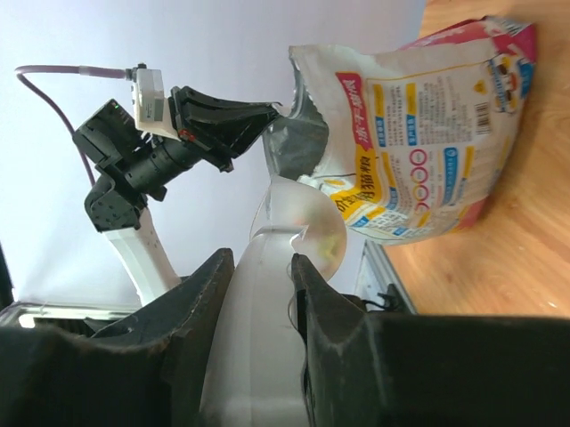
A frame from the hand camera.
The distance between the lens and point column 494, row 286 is 0.473 m.
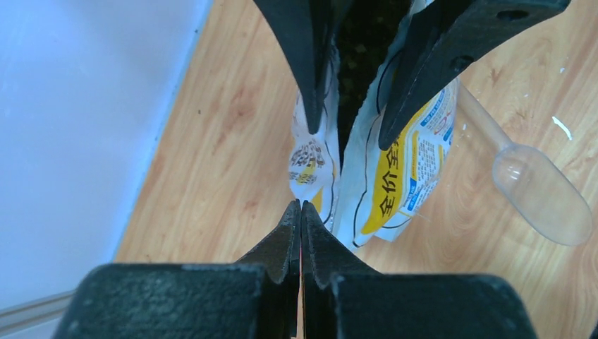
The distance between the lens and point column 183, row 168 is 0.570 m.
